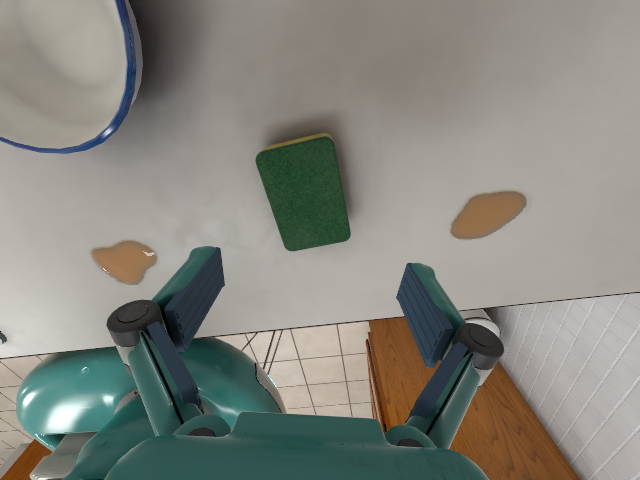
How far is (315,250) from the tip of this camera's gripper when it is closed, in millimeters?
142

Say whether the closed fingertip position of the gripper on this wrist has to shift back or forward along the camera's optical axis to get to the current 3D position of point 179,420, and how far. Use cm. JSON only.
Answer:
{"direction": "back", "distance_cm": 7.0}

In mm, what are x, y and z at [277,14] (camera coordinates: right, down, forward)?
(-31, -162, 179)

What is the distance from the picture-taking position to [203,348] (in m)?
0.443

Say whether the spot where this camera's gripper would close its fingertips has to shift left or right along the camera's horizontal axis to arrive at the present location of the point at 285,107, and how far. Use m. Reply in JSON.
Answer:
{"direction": "left", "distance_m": 0.025}

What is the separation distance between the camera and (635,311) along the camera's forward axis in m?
0.616

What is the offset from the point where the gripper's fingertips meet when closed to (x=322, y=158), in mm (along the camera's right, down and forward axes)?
(6, -82, 62)

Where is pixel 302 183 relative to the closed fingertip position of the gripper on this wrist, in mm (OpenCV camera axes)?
(-11, -65, 72)

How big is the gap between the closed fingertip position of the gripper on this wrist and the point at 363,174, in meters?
0.135

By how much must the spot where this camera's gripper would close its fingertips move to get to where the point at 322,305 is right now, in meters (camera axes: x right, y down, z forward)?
(0.007, 0.066, 0.182)

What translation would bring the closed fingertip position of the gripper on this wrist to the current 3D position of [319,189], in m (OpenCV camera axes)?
(0.003, -0.060, 0.074)

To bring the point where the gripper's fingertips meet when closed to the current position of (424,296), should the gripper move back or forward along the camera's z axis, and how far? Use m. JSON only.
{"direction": "back", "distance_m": 0.025}

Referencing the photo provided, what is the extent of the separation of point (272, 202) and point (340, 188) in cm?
6.0

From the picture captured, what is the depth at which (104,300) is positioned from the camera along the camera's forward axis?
1.029 ft

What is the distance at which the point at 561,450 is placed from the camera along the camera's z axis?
90.6 cm

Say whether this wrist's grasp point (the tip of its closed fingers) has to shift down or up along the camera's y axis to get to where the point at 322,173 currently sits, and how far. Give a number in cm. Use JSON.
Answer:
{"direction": "up", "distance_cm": 7.2}

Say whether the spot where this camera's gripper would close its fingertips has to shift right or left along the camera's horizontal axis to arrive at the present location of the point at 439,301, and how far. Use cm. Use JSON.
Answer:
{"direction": "right", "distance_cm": 5.4}

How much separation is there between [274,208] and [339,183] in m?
0.060

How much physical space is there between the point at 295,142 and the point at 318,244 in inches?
3.62

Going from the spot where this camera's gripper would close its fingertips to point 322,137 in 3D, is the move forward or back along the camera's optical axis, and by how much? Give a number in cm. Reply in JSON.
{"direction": "forward", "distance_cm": 5.5}
